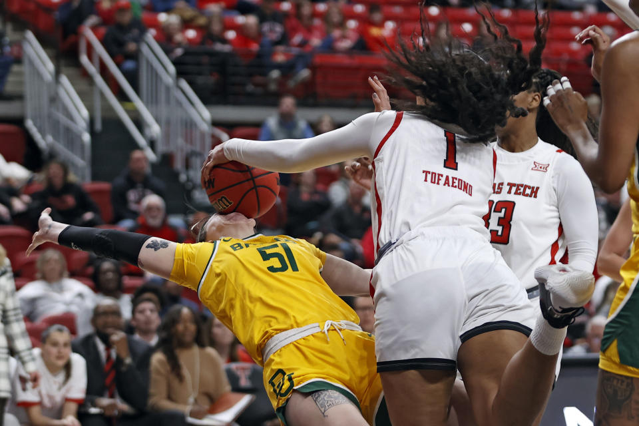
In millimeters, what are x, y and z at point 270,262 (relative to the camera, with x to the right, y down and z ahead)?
(-202, 205, 7062)

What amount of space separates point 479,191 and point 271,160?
3.10 ft

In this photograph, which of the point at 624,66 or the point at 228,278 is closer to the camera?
the point at 624,66

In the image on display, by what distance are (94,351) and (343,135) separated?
770cm

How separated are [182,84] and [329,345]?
52.6ft

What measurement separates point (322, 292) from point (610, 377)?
2116 mm

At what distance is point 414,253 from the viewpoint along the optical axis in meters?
5.80

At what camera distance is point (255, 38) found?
2650cm

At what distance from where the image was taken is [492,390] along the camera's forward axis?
18.6 feet

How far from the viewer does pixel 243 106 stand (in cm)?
2522

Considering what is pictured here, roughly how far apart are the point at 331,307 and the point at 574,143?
5.47 ft

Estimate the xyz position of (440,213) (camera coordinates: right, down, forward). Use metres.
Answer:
(0.43, 0.00, 6.05)

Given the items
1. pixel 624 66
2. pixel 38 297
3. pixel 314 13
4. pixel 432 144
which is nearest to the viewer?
pixel 624 66

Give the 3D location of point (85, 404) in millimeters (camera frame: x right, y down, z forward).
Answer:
(-1816, 1485, 13289)

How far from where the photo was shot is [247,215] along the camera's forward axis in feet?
25.7

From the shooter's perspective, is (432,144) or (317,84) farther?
(317,84)

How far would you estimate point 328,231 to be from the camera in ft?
61.0

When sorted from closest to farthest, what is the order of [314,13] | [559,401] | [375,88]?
[375,88]
[559,401]
[314,13]

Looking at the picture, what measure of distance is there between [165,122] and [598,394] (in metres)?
17.4

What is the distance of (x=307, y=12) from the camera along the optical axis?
2761 centimetres

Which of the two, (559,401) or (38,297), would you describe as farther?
(38,297)

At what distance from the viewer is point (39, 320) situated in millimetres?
15312

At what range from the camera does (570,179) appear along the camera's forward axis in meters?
7.78
